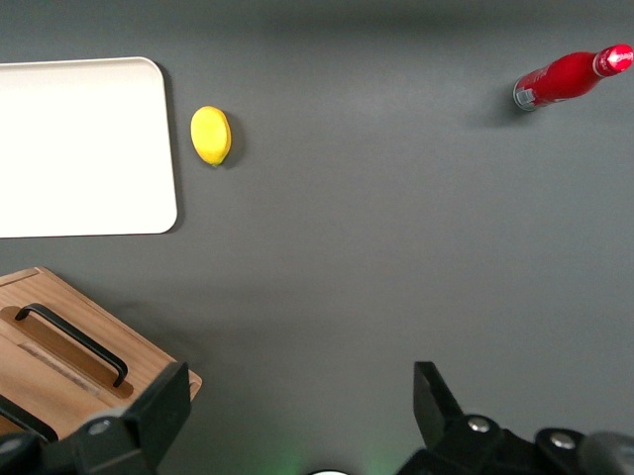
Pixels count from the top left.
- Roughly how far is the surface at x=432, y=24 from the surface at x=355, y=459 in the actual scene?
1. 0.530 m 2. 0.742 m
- 2. 0.742 m
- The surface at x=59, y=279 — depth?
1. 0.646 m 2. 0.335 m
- 1. 0.646 m
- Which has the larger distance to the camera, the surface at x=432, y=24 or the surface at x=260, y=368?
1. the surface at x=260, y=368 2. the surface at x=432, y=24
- 1. the surface at x=260, y=368
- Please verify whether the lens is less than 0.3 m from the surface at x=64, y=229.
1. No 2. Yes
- 1. No
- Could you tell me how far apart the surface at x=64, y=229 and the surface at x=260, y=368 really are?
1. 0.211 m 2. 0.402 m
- 2. 0.402 m
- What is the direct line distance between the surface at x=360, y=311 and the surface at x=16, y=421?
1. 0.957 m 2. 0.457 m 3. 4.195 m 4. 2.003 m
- 2. 0.457 m
